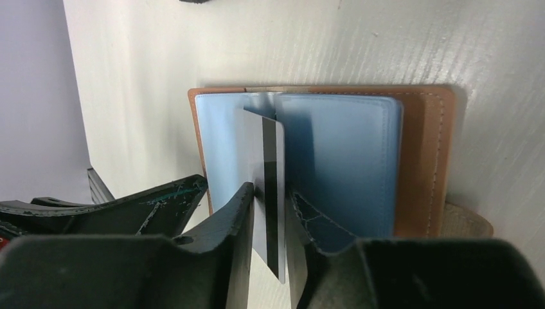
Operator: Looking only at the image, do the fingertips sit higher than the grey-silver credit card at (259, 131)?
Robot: nope
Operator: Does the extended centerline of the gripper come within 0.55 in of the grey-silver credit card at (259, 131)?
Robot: nope
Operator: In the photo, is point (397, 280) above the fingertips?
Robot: nope
